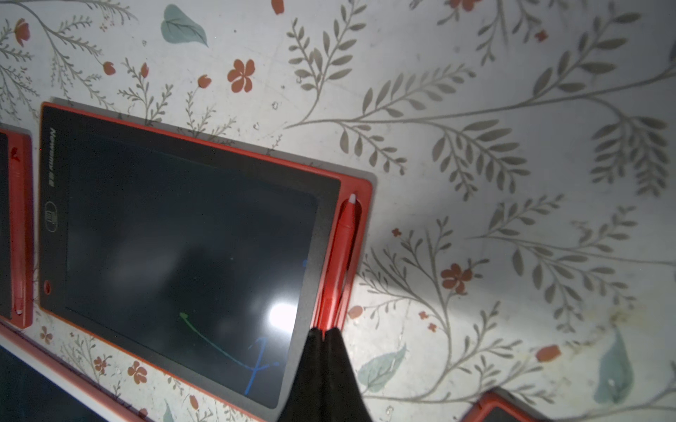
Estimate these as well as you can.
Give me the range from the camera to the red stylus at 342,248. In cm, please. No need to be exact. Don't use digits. Eleven centimetres.
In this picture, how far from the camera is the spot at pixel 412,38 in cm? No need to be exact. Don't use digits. Ten centimetres.
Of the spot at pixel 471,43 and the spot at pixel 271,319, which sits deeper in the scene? The spot at pixel 271,319.
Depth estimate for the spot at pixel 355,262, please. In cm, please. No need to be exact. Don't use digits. Twelve centimetres.
